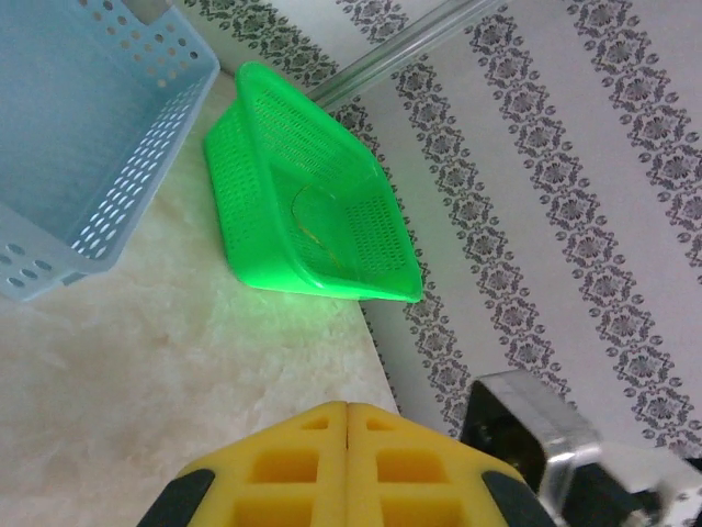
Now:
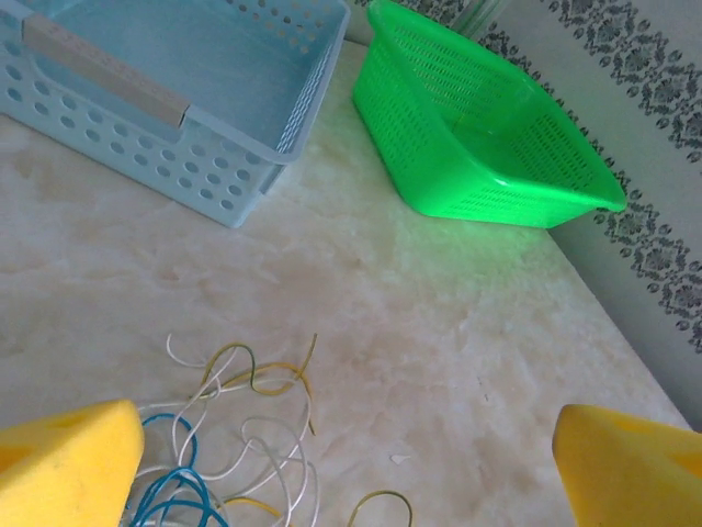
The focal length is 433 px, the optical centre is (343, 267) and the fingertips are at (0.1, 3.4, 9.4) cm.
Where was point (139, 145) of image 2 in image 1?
out of view
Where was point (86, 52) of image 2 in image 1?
out of view
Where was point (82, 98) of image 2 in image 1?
out of view
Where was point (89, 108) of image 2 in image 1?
out of view
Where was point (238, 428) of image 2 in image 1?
out of view
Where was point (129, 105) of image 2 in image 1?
out of view
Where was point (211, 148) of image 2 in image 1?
[5, 235]
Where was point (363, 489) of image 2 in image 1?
out of view
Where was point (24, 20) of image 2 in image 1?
out of view
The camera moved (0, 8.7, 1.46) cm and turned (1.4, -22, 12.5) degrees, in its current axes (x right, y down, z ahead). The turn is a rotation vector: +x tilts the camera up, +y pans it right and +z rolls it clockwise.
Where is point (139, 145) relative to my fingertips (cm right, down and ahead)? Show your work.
Same point in image 1: out of view, so can't triangulate
Depth by eye ~ 25.8 cm
Right of the camera = (x - centre x) * depth / focal length = (139 - 343) * 25.8 / 433 = -12.2 cm
Down from the camera = (y - centre y) * depth / focal length = (145 - 267) * 25.8 / 433 = -7.3 cm
From the fingertips = (right, down, depth) - fingertips = (-12.2, -7.3, 25.8) - (0.1, 3.4, 9.4) = (-12.3, -10.7, 16.4) cm
Between the fingers? no
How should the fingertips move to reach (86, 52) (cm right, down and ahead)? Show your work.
Same point in image 1: out of view, so can't triangulate
Depth by eye ~ 20.9 cm
Right of the camera ~ -12.6 cm
Down from the camera ~ -10.5 cm
From the fingertips = (right, down, depth) - fingertips = (-12.6, -10.5, 20.9) - (0.1, 3.4, 9.4) = (-12.7, -13.9, 11.5) cm
Between the fingers? no
